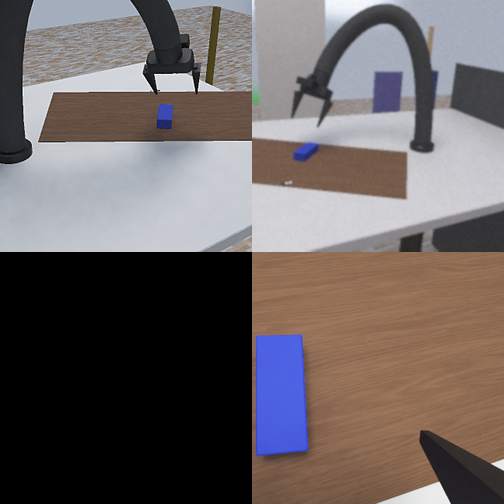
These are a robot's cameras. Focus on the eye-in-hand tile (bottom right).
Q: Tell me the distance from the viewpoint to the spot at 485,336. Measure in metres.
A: approximately 0.280 m
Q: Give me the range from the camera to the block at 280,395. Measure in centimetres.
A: approximately 17.5 cm
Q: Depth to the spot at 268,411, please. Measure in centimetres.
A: approximately 17.0 cm
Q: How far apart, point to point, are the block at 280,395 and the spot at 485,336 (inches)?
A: approximately 9.0 in
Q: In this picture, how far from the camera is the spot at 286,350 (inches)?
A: approximately 7.3 in
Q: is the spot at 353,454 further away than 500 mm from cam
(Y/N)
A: N
